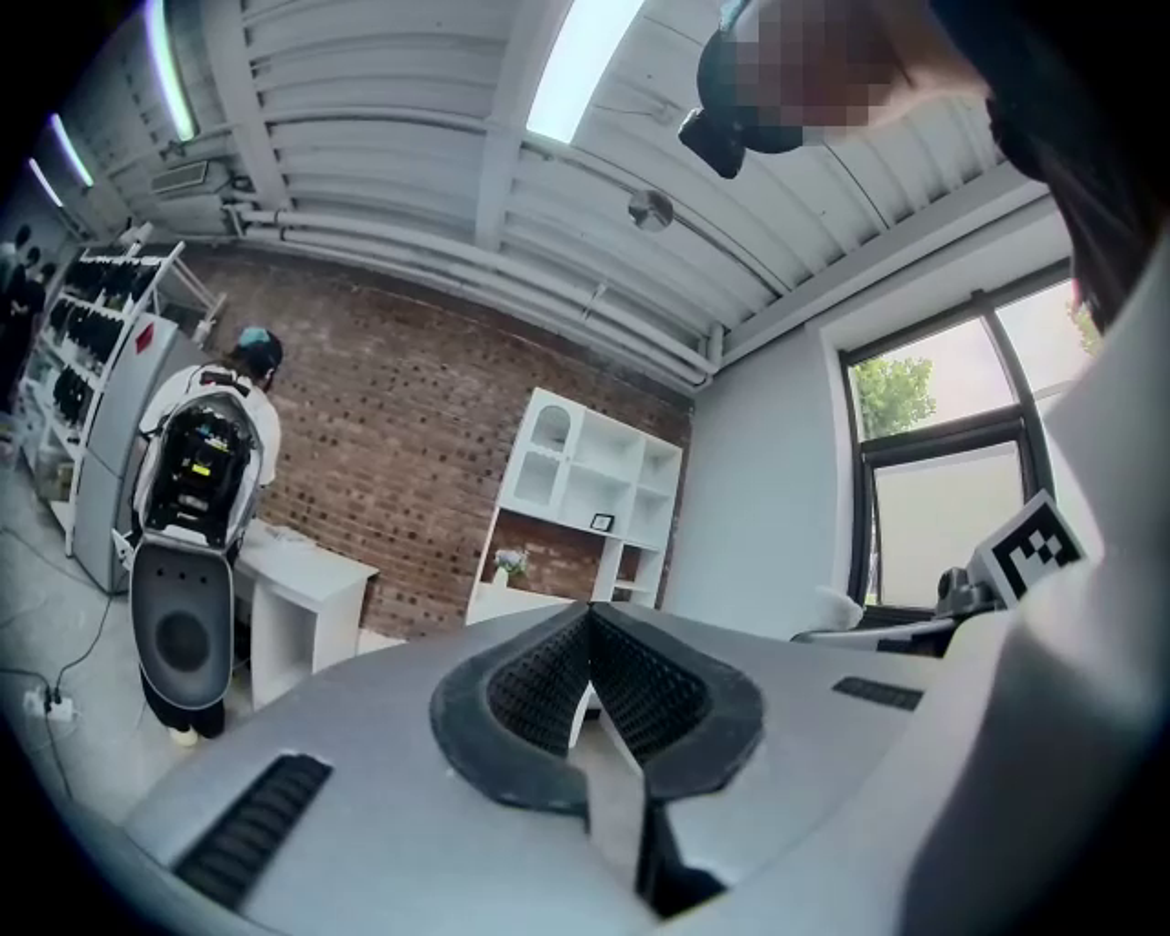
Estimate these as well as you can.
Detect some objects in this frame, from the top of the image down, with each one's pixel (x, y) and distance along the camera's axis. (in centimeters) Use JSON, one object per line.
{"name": "white shelf cabinet", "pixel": [571, 465], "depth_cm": 140.8}
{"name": "white desk", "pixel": [490, 600], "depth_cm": 126.1}

